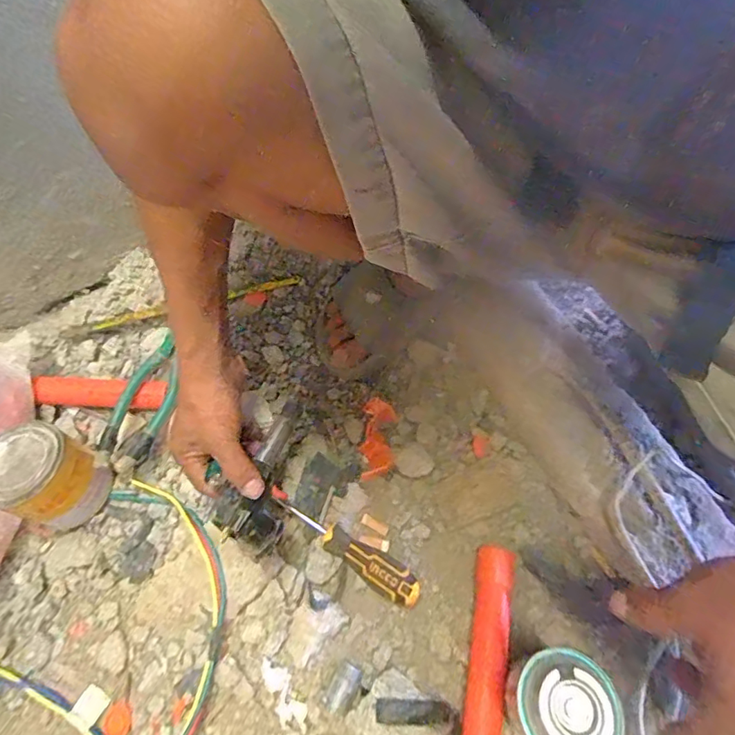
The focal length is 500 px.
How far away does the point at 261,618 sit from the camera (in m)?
0.53

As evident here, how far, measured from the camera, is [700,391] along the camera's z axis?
36.7cm

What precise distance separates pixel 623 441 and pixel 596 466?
0.120ft

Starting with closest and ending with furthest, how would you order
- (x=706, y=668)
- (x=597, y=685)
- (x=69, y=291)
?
(x=706, y=668)
(x=597, y=685)
(x=69, y=291)

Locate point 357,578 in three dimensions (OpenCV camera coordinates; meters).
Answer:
(-0.009, 0.208, 0.544)

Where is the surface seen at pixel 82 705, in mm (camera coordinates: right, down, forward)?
(-263, 307, 516)

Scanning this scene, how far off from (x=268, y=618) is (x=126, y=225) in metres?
0.46

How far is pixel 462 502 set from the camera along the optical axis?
56.5 centimetres

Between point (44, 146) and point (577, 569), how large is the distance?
676 millimetres

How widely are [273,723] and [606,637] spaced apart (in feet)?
1.02

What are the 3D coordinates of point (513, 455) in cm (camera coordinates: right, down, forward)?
(16.3, 9.2, 57.5)

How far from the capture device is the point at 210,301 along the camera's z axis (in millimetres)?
463

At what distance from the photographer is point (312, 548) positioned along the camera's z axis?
1.811 feet

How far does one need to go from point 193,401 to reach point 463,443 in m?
0.30

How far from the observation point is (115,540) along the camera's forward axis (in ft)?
1.89

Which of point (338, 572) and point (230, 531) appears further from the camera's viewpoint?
point (338, 572)

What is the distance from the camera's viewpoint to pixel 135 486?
59.3 cm

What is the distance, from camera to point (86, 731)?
1.660ft

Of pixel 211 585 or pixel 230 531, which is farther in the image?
pixel 211 585

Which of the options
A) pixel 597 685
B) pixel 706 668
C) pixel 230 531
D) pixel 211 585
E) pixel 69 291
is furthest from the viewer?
pixel 69 291

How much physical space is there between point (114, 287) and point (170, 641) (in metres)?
0.40

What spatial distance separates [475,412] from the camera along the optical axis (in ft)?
1.97

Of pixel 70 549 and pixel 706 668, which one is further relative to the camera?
pixel 70 549
